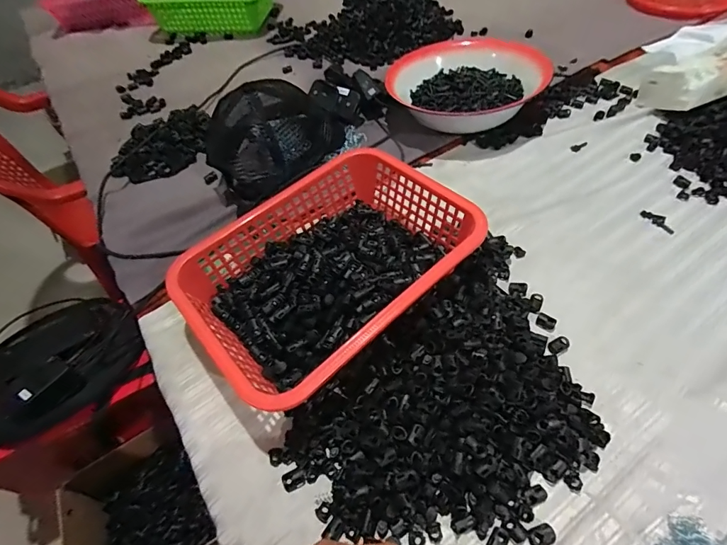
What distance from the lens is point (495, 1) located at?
99.0cm

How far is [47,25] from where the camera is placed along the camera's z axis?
1040 millimetres

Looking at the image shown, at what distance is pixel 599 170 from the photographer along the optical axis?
584mm

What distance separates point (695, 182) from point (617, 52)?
390 millimetres

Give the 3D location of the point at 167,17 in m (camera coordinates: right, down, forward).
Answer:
(-0.449, -0.585, 0.925)

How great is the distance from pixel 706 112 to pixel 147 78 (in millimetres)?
995

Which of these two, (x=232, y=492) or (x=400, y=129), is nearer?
(x=232, y=492)

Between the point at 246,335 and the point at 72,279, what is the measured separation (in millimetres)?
958

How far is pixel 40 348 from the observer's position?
2.209 ft

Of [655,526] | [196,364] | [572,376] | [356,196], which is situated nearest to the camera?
[655,526]

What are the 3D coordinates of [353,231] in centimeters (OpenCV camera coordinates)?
(-1.3, -5.1, 50.4)

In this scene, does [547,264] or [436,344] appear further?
[547,264]

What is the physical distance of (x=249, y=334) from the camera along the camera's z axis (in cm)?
42.6

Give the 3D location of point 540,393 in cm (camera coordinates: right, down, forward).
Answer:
(16.2, 11.1, 37.0)

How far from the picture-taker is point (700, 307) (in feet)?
1.44

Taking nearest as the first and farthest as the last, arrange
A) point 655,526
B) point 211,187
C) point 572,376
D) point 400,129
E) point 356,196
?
point 655,526 → point 572,376 → point 356,196 → point 211,187 → point 400,129

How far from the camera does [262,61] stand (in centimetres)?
85.0

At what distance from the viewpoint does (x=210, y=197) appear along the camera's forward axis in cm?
59.4

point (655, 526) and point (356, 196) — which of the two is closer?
point (655, 526)

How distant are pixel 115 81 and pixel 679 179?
41.13 inches

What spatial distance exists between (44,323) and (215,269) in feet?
1.56

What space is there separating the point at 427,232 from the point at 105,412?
1.883ft

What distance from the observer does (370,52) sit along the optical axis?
835 mm
